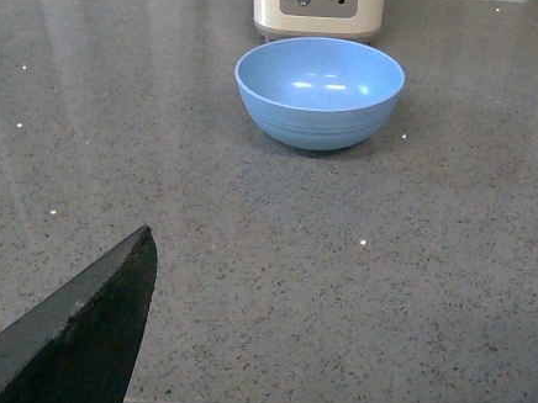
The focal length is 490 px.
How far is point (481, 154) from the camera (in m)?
0.408
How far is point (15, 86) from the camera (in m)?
0.478
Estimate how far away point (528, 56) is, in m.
0.599
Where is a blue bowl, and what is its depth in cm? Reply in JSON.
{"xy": [320, 94], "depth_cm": 45.9}
